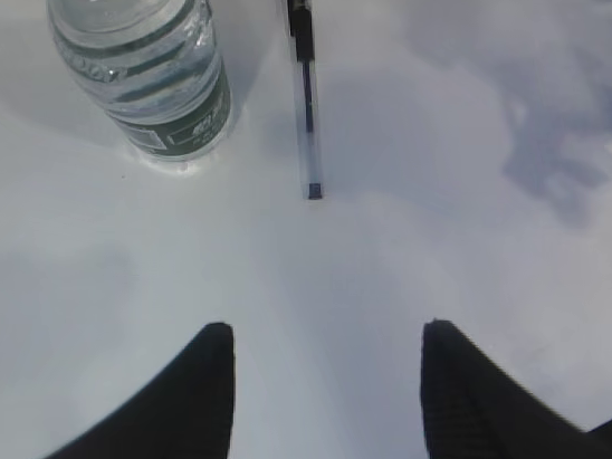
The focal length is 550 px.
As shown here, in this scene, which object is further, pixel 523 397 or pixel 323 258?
pixel 323 258

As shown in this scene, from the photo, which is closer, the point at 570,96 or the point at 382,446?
the point at 382,446

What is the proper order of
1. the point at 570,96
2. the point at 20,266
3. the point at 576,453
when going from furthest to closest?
the point at 570,96
the point at 20,266
the point at 576,453

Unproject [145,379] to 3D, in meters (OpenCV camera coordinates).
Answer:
(-0.085, 0.080, 0.299)

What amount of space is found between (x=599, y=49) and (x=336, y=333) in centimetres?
24.2

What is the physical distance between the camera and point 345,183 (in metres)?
0.320

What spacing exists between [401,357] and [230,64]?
196mm

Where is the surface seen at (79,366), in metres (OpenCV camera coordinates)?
(-0.119, 0.072, 0.297)

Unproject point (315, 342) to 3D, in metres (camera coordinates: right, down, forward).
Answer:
(0.005, 0.063, 0.308)

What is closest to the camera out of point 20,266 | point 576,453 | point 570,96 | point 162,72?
point 576,453

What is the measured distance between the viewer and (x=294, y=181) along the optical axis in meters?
0.318

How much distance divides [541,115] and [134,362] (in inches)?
10.89

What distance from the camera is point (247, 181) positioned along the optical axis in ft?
1.036

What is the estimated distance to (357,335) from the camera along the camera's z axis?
0.310m

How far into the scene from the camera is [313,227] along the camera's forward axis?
0.315 metres

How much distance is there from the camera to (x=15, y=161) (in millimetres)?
307

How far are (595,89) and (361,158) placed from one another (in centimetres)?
15.5

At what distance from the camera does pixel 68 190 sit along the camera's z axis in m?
0.308

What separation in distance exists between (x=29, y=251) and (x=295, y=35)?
192 mm

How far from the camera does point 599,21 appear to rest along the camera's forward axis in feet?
1.130

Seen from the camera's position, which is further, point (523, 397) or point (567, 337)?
point (567, 337)

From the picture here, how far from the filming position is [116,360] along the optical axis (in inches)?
11.76

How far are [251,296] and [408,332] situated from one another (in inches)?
3.57
